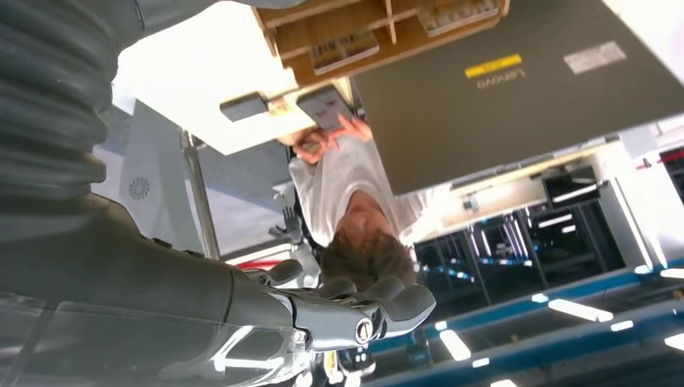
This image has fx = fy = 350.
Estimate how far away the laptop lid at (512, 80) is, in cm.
41.2
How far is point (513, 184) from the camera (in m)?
2.81
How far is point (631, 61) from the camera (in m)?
0.40
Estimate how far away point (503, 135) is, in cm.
39.2
